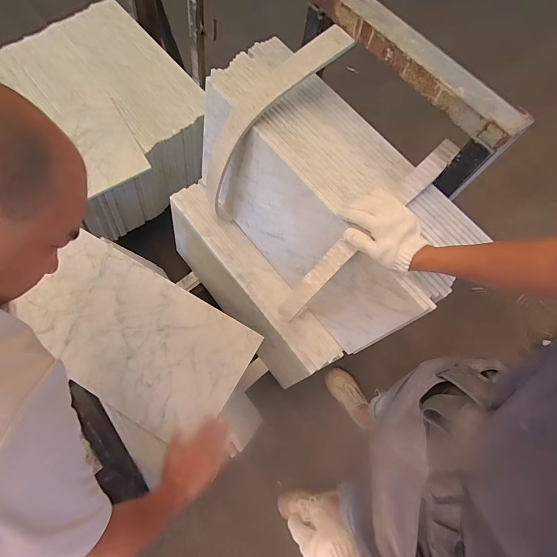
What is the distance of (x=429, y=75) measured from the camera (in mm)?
517

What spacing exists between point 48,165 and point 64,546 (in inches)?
15.72

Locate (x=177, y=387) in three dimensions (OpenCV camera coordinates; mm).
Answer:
(-229, 249, 760)

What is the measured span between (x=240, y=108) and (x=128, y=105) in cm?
61.0

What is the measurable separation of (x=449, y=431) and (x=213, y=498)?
3.377 ft

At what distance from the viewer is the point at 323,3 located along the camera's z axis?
58.9 centimetres

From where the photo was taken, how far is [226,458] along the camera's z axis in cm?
72.5

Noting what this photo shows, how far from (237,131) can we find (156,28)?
0.920 m

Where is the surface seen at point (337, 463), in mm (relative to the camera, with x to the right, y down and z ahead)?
(197, 613, 1104)

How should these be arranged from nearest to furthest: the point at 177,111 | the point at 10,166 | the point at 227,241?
the point at 10,166 → the point at 227,241 → the point at 177,111

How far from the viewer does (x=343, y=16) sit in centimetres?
57.8

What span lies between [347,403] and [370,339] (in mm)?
536

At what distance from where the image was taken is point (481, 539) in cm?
26.0

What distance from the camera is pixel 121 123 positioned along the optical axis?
1004 mm

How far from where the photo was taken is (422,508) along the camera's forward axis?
0.355 metres

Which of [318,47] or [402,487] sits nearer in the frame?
[402,487]

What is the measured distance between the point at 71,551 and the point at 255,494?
0.894 m

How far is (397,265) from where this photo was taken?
1.751 feet

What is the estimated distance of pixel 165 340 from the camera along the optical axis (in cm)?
78.9

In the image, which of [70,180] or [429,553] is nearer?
[429,553]

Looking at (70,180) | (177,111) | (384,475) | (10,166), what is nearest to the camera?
(10,166)

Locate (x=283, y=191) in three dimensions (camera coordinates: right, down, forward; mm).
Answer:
(10, -175, 670)

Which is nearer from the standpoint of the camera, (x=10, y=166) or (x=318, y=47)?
(x=10, y=166)
